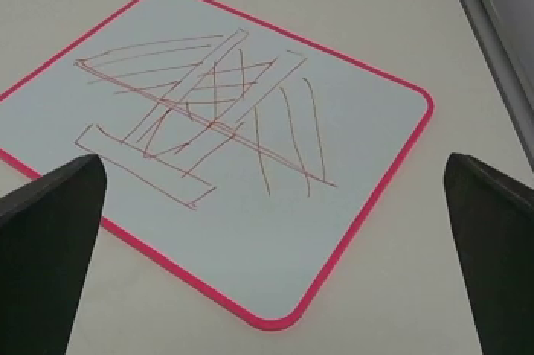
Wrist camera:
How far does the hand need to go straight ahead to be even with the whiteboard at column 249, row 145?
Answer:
22 cm
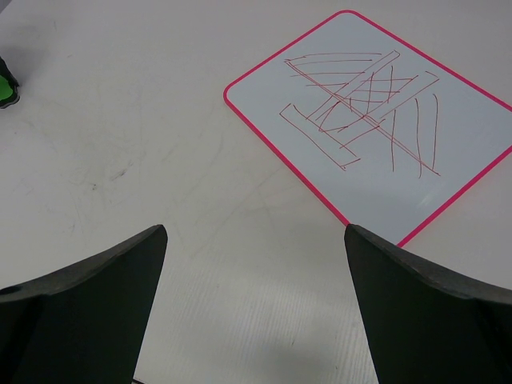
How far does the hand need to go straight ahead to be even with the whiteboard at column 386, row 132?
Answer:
26 cm
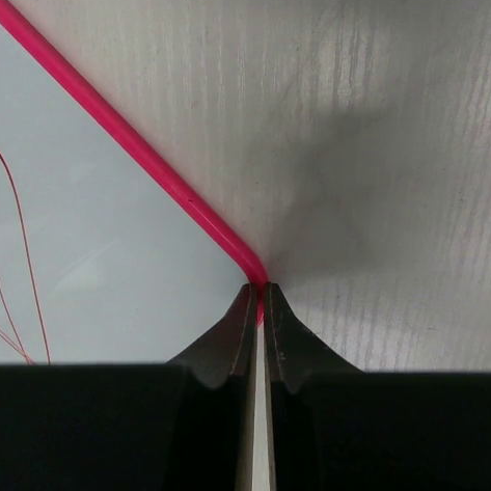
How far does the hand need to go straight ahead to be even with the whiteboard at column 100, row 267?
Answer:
2 cm
